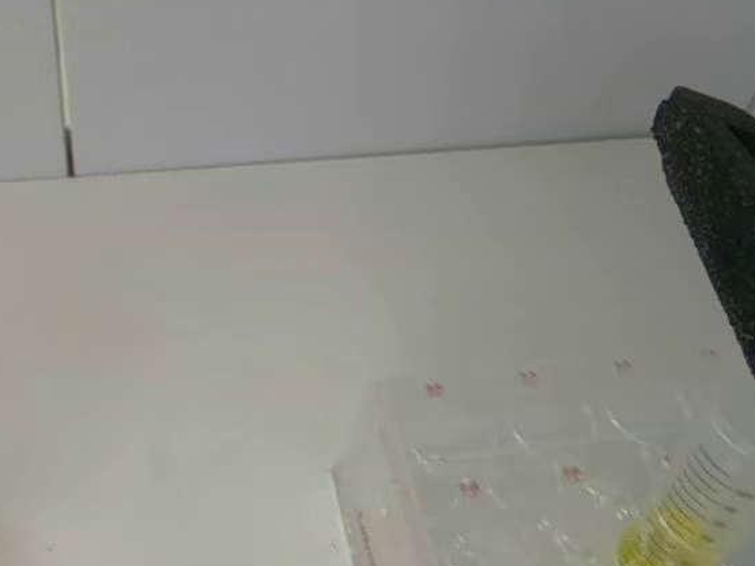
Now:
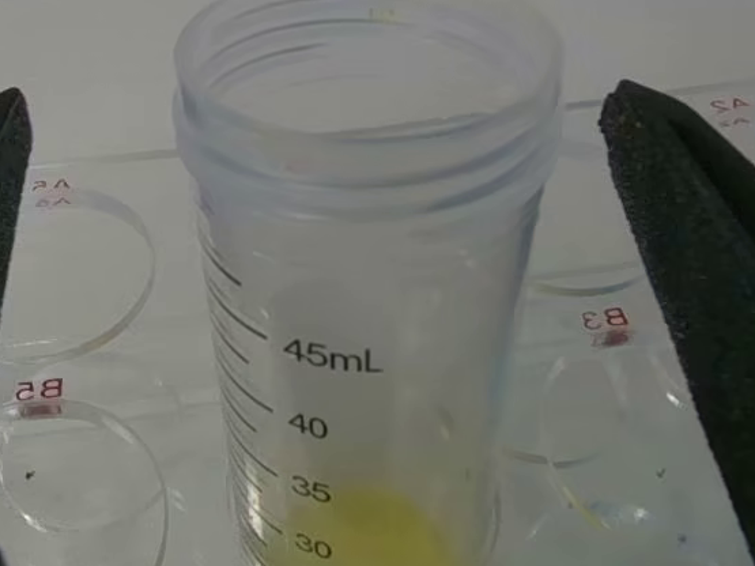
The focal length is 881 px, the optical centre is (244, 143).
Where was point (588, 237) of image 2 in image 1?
[672, 372]
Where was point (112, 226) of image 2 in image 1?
[430, 356]
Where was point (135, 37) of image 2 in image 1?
[399, 225]
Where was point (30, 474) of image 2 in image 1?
[440, 493]
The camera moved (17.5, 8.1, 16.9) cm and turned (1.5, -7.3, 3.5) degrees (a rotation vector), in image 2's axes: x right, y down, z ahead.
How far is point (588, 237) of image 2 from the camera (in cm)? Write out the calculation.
Match in image 1: (672, 372)
Lens distortion: small
Without the rotation = (672, 372) rotated by (-1.5, 7.3, -3.5) degrees = (840, 383)
Shift in x = 840 - 588 = 252 px
Pixels from centre = 840 - 244 = 596 px
Depth = (focal length * move right - pixels from centre * move ahead) / shift = (881 * 17.5 - 596 * 16.9) / 252 = (15417.5 - 10072.4) / 252 = 5345.1 / 252 = 21.2 cm
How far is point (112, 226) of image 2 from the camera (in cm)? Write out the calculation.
Match in image 1: (430, 356)
Lens distortion: small
Without the rotation = (430, 356) rotated by (-1.5, 7.3, -3.5) degrees = (567, 373)
Shift in x = 567 - 112 = 455 px
Pixels from centre = 567 - 244 = 323 px
Depth = (focal length * move right - pixels from centre * move ahead) / shift = (881 * 17.5 - 323 * 16.9) / 455 = (15417.5 - 5458.7) / 455 = 9958.8 / 455 = 21.9 cm
